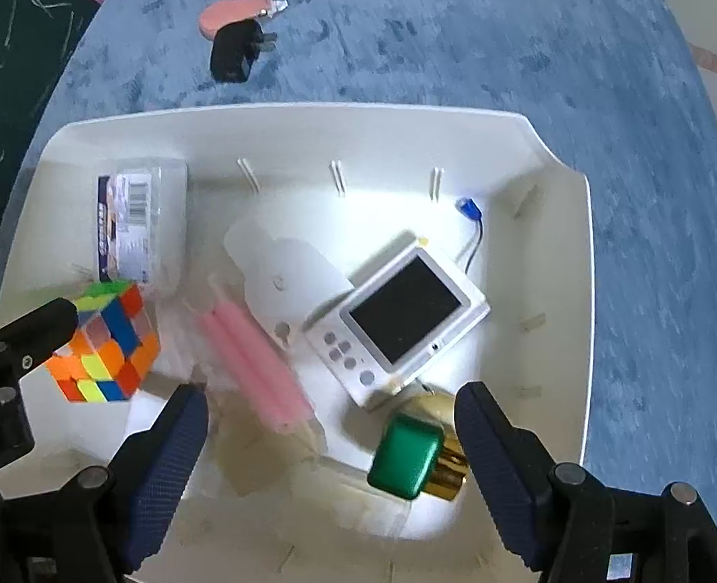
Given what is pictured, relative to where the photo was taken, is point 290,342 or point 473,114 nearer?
point 473,114

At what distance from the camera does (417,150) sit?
0.689 feet

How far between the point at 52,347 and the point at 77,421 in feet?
0.558

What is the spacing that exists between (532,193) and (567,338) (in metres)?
0.088

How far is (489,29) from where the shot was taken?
0.937 feet

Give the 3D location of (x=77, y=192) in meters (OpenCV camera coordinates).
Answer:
(-0.190, -0.066, 0.237)

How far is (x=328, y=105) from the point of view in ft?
0.599

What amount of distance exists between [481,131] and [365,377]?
13.4 centimetres

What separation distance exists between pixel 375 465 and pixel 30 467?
225 millimetres

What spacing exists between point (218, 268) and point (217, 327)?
1.94 inches

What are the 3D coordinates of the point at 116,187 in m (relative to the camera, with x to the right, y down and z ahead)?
(-0.145, -0.062, 0.219)

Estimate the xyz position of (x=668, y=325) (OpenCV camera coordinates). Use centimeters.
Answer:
(20.3, 2.3, 22.2)

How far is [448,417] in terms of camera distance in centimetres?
21.0

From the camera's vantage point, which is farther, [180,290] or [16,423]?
[180,290]

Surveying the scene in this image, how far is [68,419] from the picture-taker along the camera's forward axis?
0.242m

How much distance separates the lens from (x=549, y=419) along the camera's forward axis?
175 mm

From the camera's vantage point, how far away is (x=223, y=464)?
0.212 m

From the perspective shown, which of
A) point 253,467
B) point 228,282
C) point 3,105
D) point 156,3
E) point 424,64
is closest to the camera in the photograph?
point 253,467

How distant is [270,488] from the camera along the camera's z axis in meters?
0.227

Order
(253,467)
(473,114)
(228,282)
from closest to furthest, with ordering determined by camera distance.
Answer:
1. (473,114)
2. (253,467)
3. (228,282)

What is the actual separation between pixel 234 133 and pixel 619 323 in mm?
252

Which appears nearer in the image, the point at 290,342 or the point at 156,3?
the point at 290,342

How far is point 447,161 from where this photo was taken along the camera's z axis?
21.6cm
